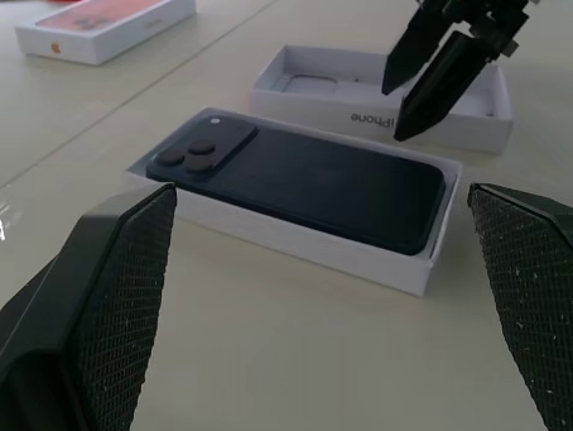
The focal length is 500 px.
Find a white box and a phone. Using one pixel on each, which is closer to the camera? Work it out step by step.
White box: pixel (309, 84), depth ≈ 41.1 cm
Phone: pixel (312, 172), depth ≈ 27.0 cm
Comparison: 27.0 < 41.1
Answer: phone
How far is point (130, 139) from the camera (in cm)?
34.0
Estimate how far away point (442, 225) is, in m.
0.23
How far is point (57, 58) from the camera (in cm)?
45.8
